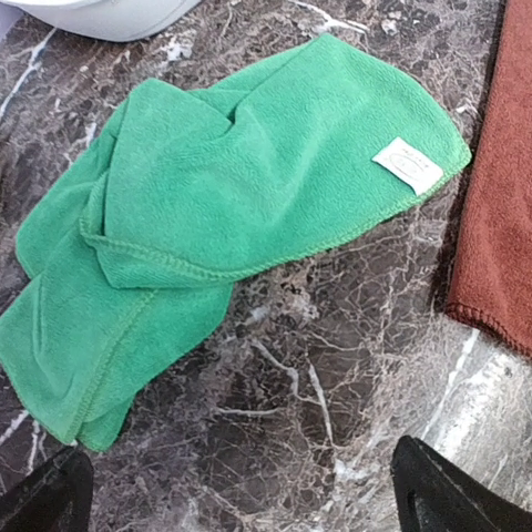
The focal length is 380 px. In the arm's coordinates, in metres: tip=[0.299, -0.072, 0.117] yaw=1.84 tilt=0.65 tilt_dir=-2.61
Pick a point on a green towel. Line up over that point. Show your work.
Green towel: pixel (207, 187)
Going straight down, the gripper lands at: (281, 407)
Offset right in the picture ≈ -0.029 m
Offset up in the picture ≈ 0.112 m
Picture right, in the arm's axes = (cos(yaw), sin(yaw)) = (cos(1.84), sin(1.84)) = (-0.266, 0.964)
Picture up, in the arm's axes = (-sin(yaw), cos(yaw)) = (-0.964, -0.266)
Move = offset right × picture right + offset up × picture up = -0.029 × (-0.266, 0.964) + 0.112 × (-0.964, -0.266) = (-0.100, -0.058) m
Target = tip + move = (0.299, -0.072) + (-0.100, -0.058) = (0.199, -0.130) m
Length of the move = √((-0.100)² + (-0.058)²) = 0.116 m
Lined up before moving (within 0.02 m)? 0.116 ≥ 0.02, so no
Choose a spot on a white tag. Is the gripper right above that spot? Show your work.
White tag: pixel (405, 161)
Going straight down, the gripper lands at: (281, 407)
Offset right in the picture ≈ 0.079 m
Offset up in the picture ≈ 0.132 m
Picture right, in the arm's axes = (cos(yaw), sin(yaw)) = (cos(1.84), sin(1.84)) = (-0.266, 0.964)
Picture up, in the arm's axes = (-sin(yaw), cos(yaw)) = (-0.964, -0.266)
Move = offset right × picture right + offset up × picture up = 0.079 × (-0.266, 0.964) + 0.132 × (-0.964, -0.266) = (-0.148, 0.041) m
Target = tip + move = (0.299, -0.072) + (-0.148, 0.041) = (0.151, -0.031) m
Length of the move = √((-0.148)² + 0.041²) = 0.154 m
Lined up (within 0.02 m)? 0.154 ≥ 0.02, so no
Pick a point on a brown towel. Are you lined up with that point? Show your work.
Brown towel: pixel (525, 276)
Going straight down, the gripper lands at: (281, 407)
Offset right in the picture ≈ 0.143 m
Offset up in the picture ≈ 0.060 m
Picture right, in the arm's axes = (cos(yaw), sin(yaw)) = (cos(1.84), sin(1.84)) = (-0.266, 0.964)
Picture up, in the arm's axes = (-sin(yaw), cos(yaw)) = (-0.964, -0.266)
Move = offset right × picture right + offset up × picture up = 0.143 × (-0.266, 0.964) + 0.060 × (-0.964, -0.266) = (-0.096, 0.122) m
Target = tip + move = (0.299, -0.072) + (-0.096, 0.122) = (0.203, 0.050) m
Length of the move = √((-0.096)² + 0.122²) = 0.155 m
Lined up (within 0.02 m)? 0.155 ≥ 0.02, so no
